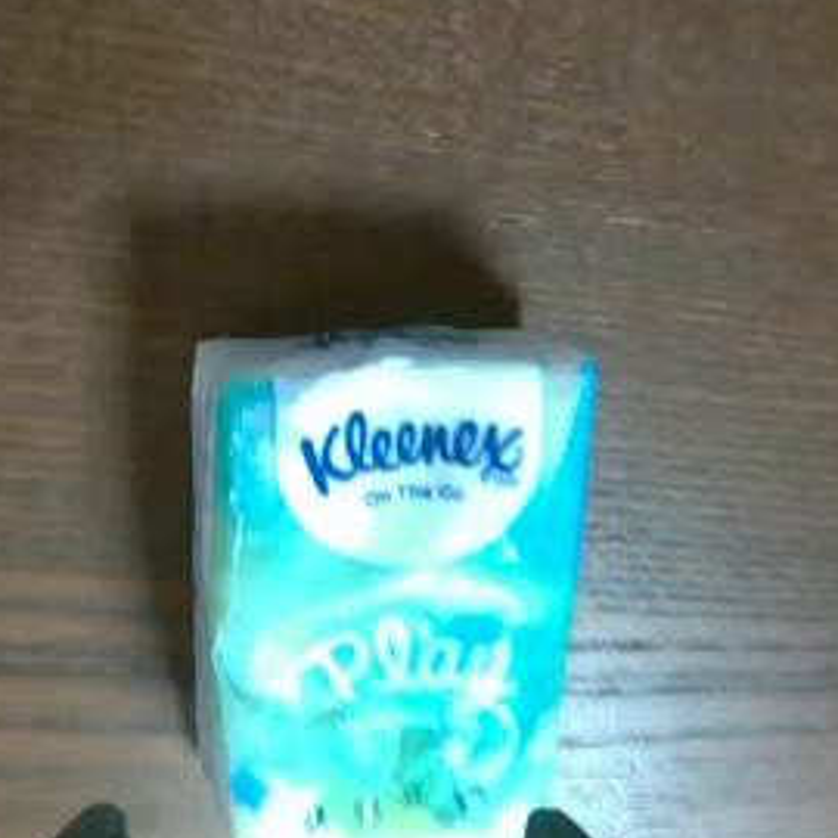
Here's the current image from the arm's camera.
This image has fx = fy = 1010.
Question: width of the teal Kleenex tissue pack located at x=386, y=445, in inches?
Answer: About 2.0 in, judging by the image.

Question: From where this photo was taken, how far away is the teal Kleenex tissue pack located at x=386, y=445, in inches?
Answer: 5.0 in or so.

